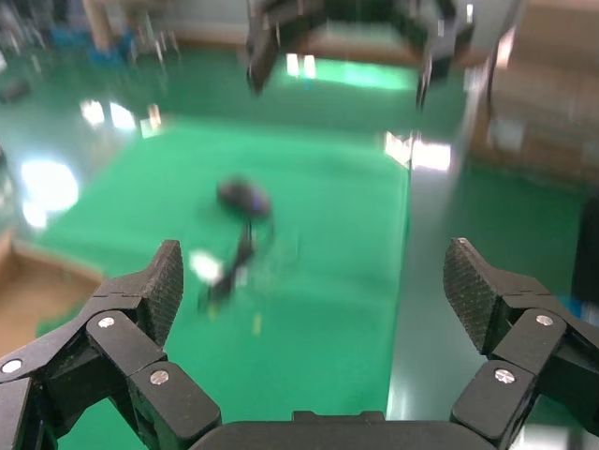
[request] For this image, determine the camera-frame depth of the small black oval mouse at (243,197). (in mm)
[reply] 646 millimetres
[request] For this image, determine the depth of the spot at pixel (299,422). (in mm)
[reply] 73 millimetres
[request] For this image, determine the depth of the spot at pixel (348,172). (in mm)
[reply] 701 millimetres
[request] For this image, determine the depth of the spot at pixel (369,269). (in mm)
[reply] 560 millimetres
